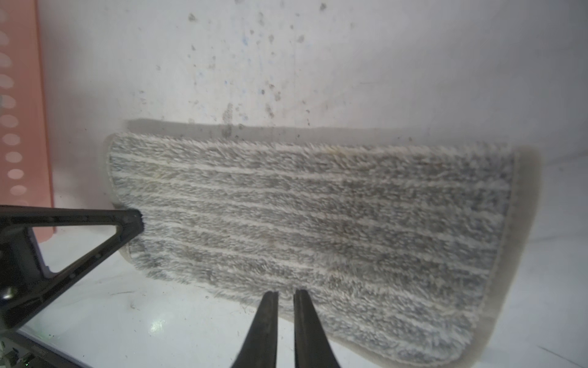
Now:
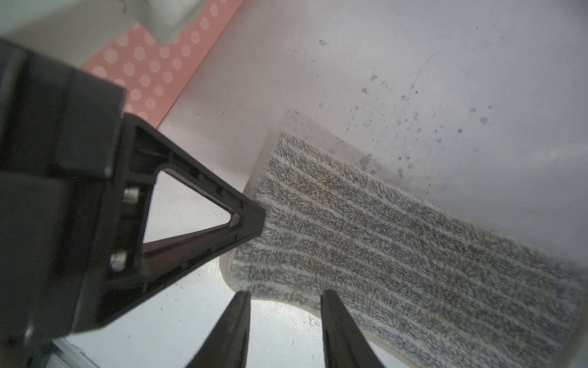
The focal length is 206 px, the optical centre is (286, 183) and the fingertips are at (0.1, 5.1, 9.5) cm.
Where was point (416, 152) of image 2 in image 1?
[279, 72]
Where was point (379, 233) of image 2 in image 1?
[243, 202]
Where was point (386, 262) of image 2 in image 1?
[264, 231]
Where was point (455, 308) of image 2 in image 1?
[352, 260]
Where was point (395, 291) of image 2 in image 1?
[285, 259]
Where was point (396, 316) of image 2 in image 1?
[291, 286]
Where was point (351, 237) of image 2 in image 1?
[217, 215]
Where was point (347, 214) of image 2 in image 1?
[201, 195]
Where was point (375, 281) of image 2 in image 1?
[259, 255]
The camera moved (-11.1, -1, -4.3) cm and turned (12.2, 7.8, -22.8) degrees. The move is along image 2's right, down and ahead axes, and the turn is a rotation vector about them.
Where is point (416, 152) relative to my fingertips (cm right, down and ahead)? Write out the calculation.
Match in image 1: (279, 72)
Lens distortion: small
With the camera's turn undone = (279, 72) rotated by (-12.2, -7.8, 22.8) degrees = (285, 123)
Disparity in x = 285 − 416 = -131 px
Pixels from centre = 285 − 286 = -1 px
Depth = (focal length × move right − pixels from centre × move ahead) ÷ disparity = (206 × (-11.1) − (-1) × (-4.3)) ÷ (-131) = (-2286.6 − 4.3) ÷ (-131) = -2290.9 ÷ (-131) = 17.5 cm
Right of the camera = (x − centre x) × depth ÷ focal length = (416 − 286) × 17.5 ÷ 206 = 11.0 cm
Down from the camera = (y − centre y) × depth ÷ focal length = (152 − 183) × 17.5 ÷ 206 = -2.6 cm
From the fingertips = (right, down, depth) − fingertips = (11.0, -2.6, 17.5) − (0.1, 5.1, 9.5) = (10.9, -7.7, 8.0) cm
Between the fingers? no
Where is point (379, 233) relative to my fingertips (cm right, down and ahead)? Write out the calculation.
Match in image 1: (243, 202)
Lens distortion: small
With the camera's turn undone = (243, 202) rotated by (-12.2, -7.8, 22.8) degrees = (198, 223)
Disparity in x = 198 − 379 = -181 px
Pixels from centre = 198 − 286 = -88 px
Depth = (focal length × move right − pixels from centre × move ahead) ÷ disparity = (206 × (-11.1) − (-88) × (-4.3)) ÷ (-181) = (-2286.6 − 378.4) ÷ (-181) = -2665 ÷ (-181) = 14.7 cm
Right of the camera ≈ 6.7 cm
Down from the camera ≈ 3.3 cm
From the fingertips = (right, down, depth) − fingertips = (6.7, 3.3, 14.7) − (0.1, 5.1, 9.5) = (6.6, -1.8, 5.2) cm
Between the fingers? no
